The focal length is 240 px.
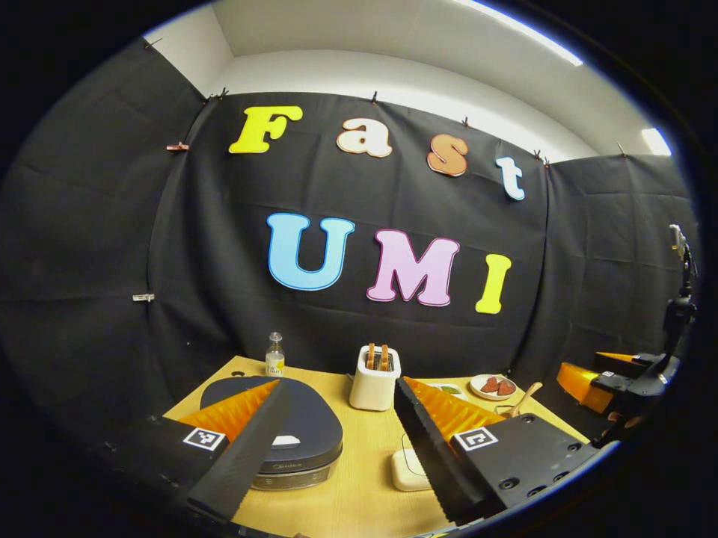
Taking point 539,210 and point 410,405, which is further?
point 539,210

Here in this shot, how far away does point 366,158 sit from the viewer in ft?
2.866

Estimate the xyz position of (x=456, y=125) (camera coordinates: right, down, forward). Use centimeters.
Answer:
(47.4, -76.7, 87.0)

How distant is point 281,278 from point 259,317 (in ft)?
0.623

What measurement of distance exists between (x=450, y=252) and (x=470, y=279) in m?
0.146

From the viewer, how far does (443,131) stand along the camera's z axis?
86.5cm

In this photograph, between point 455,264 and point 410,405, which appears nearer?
point 410,405

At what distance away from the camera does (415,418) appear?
93 mm

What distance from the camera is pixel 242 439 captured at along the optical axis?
6.4 cm

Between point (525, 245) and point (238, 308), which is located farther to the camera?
point (525, 245)

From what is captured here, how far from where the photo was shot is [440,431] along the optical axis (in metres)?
0.074

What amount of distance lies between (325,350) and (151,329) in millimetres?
760

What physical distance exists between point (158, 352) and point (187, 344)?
16.8 centimetres

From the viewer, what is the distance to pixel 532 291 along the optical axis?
908 mm

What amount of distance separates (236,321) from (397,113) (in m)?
1.212

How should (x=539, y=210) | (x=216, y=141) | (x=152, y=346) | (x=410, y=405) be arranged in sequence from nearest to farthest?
1. (x=410, y=405)
2. (x=152, y=346)
3. (x=216, y=141)
4. (x=539, y=210)

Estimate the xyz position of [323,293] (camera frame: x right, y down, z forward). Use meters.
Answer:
(-0.127, 0.099, 0.850)

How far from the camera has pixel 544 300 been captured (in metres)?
0.825

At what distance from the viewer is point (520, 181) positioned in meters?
0.897

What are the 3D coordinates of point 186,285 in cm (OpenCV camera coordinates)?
(-68.7, 7.4, 77.5)

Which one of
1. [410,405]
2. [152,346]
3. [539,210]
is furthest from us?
[539,210]

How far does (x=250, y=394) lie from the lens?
109 millimetres

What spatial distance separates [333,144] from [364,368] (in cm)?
94.3
